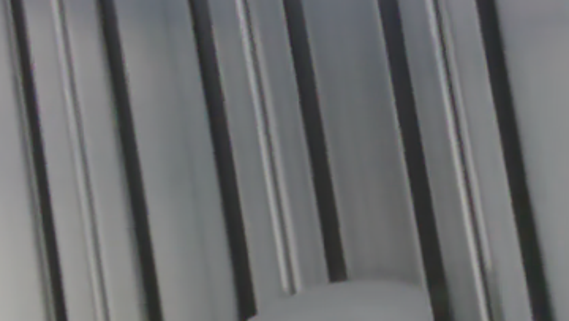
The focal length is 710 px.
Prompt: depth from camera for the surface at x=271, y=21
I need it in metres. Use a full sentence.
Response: The distance between the lens and the surface at x=271, y=21 is 0.317 metres.

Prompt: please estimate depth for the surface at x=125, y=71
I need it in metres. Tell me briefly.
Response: The surface at x=125, y=71 sits 0.325 metres from the camera.

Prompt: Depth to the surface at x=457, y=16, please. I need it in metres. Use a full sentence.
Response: The distance between the camera and the surface at x=457, y=16 comes out to 0.304 metres.

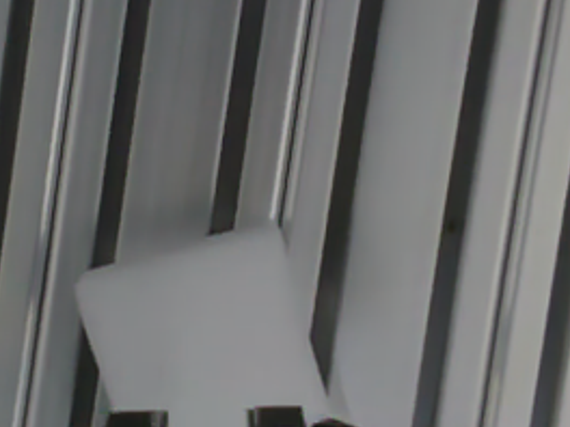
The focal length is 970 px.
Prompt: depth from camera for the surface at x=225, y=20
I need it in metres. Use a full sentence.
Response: The distance between the lens and the surface at x=225, y=20 is 0.334 metres.

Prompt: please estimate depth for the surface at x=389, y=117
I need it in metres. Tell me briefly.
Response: The surface at x=389, y=117 sits 0.340 metres from the camera.

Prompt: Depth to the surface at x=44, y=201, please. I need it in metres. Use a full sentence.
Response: The distance between the camera and the surface at x=44, y=201 comes out to 0.337 metres.

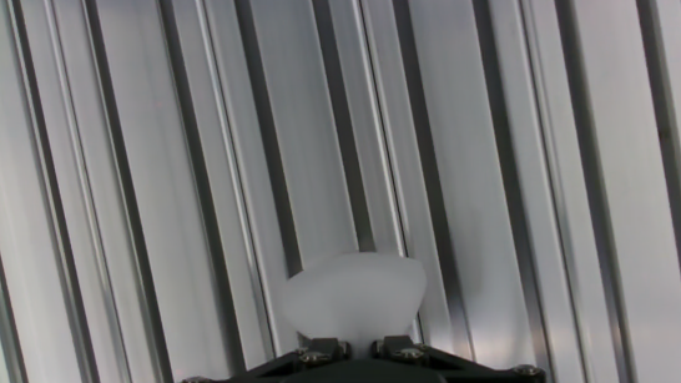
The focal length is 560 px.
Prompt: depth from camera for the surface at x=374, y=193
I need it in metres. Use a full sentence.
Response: The distance between the lens and the surface at x=374, y=193 is 0.293 metres.

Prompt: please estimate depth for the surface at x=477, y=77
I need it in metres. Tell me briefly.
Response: The surface at x=477, y=77 sits 0.286 metres from the camera.

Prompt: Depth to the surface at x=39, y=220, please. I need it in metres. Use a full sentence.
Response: The distance between the camera and the surface at x=39, y=220 comes out to 0.310 metres.

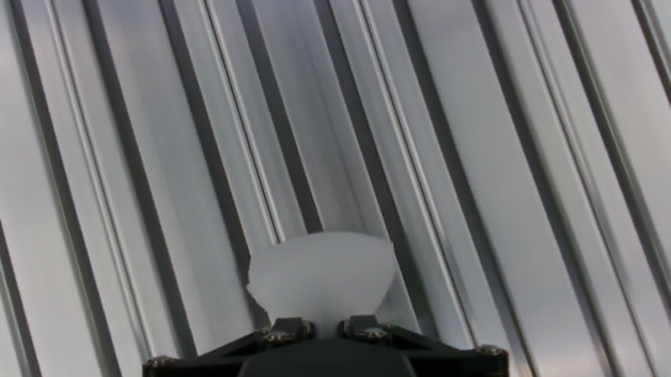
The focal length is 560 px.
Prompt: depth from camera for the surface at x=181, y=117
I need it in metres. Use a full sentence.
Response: The distance between the lens and the surface at x=181, y=117 is 0.298 metres.

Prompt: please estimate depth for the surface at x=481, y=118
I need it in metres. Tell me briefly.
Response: The surface at x=481, y=118 sits 0.292 metres from the camera.

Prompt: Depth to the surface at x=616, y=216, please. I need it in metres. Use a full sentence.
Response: The distance between the camera and the surface at x=616, y=216 comes out to 0.286 metres.

